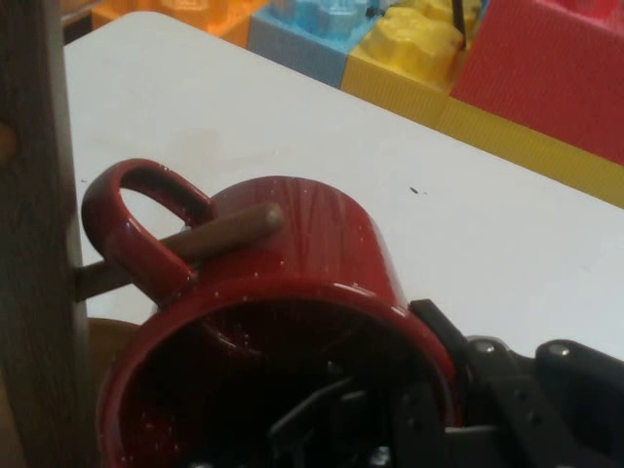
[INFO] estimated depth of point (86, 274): 16.9 cm
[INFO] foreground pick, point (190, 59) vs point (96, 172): point (96, 172)
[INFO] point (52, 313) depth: 17.2 cm
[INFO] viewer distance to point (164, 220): 40.7 cm
